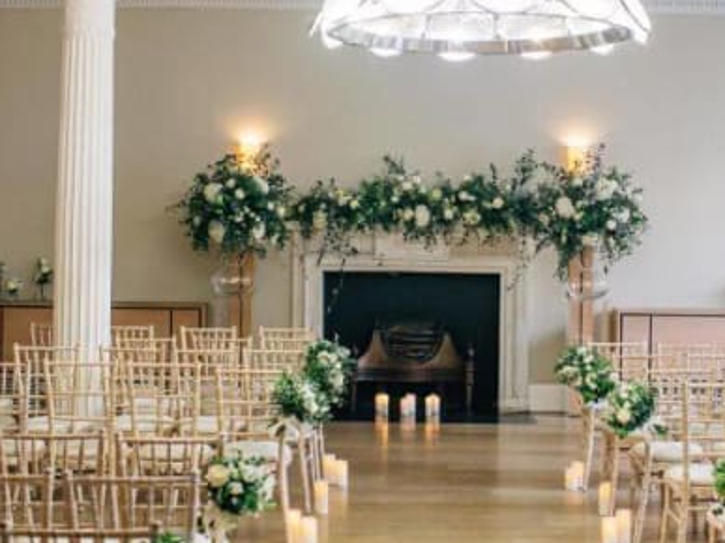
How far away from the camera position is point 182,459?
5.99 meters

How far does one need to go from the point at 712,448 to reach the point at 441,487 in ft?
7.89

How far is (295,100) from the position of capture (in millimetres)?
14058

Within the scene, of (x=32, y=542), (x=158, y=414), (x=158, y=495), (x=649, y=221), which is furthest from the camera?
(x=649, y=221)

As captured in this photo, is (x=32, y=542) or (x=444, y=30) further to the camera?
(x=444, y=30)

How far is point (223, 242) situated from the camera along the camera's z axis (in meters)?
13.4

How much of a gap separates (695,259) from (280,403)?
7.24 m

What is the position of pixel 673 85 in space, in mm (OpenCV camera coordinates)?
(3397, -2036, 13842)

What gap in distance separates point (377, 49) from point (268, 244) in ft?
19.3

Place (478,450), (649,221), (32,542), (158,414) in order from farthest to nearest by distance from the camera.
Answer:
(649,221)
(478,450)
(158,414)
(32,542)

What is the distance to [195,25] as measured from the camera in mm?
14076

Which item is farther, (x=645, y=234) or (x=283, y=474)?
(x=645, y=234)

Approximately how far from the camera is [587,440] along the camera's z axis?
9.89m

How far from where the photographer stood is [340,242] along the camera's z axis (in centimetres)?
1385

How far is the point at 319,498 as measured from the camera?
8.46m

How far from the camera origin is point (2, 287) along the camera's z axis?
1425 cm

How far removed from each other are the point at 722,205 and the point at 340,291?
4.30 m

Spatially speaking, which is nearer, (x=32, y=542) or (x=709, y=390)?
(x=32, y=542)

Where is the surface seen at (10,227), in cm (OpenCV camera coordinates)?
(-388, -49, 1434)

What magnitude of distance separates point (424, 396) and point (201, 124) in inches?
152

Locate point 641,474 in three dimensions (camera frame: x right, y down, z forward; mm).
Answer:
(1952, 1420, 8956)

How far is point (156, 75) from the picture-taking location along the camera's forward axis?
14.1m

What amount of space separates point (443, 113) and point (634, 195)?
226 cm
